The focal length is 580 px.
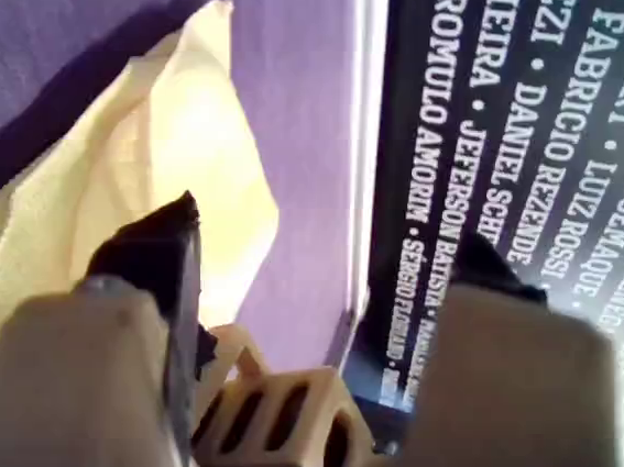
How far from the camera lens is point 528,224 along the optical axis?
70.7 cm

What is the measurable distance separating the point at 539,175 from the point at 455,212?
115mm

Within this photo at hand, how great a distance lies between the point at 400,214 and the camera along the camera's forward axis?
30.09 inches

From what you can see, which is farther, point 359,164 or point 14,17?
point 359,164

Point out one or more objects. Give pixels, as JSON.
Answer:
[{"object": "cloth", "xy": [166, 146]}]

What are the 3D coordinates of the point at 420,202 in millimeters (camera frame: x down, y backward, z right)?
(-38, -737, 136)

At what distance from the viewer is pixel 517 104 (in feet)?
1.950

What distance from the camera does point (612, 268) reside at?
0.715 meters

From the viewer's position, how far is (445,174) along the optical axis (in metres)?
0.688

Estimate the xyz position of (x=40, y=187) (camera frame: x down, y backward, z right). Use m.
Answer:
(-0.012, -0.149, -0.072)

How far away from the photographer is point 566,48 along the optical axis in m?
0.537

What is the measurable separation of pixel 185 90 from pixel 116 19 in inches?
1.21

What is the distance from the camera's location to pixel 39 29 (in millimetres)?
150

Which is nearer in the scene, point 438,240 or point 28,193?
point 28,193

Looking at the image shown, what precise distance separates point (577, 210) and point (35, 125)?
2.077 ft

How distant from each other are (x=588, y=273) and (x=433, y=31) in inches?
14.66

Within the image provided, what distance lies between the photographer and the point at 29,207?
0.476 feet
